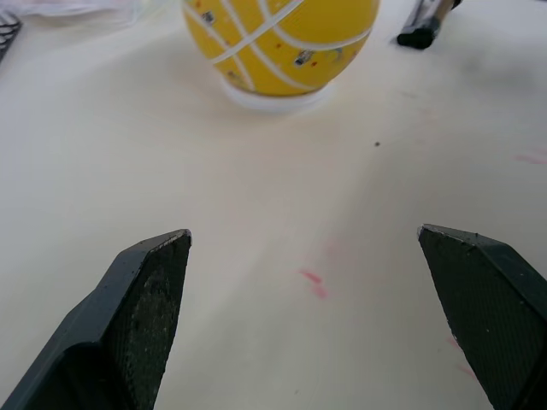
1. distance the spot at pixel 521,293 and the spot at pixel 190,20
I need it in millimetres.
293 millimetres
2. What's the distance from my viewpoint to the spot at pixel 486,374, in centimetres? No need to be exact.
7 centimetres
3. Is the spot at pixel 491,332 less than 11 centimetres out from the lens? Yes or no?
Yes
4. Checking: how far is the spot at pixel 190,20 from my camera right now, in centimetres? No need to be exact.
27 centimetres
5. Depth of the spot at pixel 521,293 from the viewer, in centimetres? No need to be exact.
6 centimetres
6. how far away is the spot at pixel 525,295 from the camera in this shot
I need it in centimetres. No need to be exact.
6 centimetres
